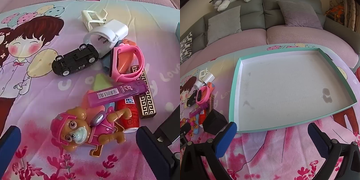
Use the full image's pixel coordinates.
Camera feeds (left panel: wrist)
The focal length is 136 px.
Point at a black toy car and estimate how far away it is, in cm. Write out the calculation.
Location: (75, 59)
Edges: (53, 70), (96, 50)
Size in the image = sqrt((96 - 53)^2 + (70 - 50)^2) = 47 px
Real size ≈ 7.6 cm
Depth = focal length * real size / size in the image = 136 * 7.6 / 47 = 22.0 cm
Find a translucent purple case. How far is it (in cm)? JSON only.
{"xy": [117, 94], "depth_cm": 16.1}
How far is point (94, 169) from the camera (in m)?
0.14
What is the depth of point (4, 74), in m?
0.25
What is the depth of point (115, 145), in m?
0.16
